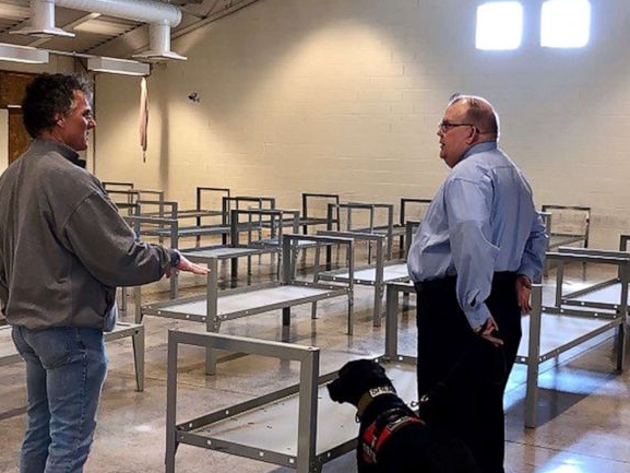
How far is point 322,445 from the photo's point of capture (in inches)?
118

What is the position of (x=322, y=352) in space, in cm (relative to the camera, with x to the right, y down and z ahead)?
(5, 69, 564)

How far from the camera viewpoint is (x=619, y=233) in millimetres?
11185

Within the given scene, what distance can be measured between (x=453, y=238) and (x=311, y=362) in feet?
1.84

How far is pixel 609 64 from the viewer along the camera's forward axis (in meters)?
11.2

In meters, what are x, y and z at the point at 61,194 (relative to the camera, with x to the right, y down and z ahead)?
(-0.65, -0.11, 2.41)

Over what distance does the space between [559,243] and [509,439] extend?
6244 mm

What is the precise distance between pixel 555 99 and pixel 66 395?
32.7 ft

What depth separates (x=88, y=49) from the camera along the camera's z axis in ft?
49.5

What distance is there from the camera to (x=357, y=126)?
13.0 m

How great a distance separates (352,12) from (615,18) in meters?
3.59

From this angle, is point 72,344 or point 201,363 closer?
point 72,344

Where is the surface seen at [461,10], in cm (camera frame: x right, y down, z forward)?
(188, -290, 1214)

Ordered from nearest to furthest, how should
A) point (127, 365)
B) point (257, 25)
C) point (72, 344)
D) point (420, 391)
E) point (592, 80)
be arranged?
point (72, 344)
point (420, 391)
point (127, 365)
point (592, 80)
point (257, 25)

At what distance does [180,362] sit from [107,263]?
323 cm

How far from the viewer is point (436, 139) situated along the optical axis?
11995 millimetres

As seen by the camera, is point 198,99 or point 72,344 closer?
point 72,344

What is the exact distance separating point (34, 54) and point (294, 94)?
3690 millimetres

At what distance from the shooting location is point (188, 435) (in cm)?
308

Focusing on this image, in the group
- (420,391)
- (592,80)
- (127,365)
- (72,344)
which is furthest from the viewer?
(592,80)

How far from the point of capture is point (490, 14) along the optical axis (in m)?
12.0

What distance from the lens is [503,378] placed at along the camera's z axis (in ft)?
9.80

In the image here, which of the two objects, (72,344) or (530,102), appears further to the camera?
(530,102)
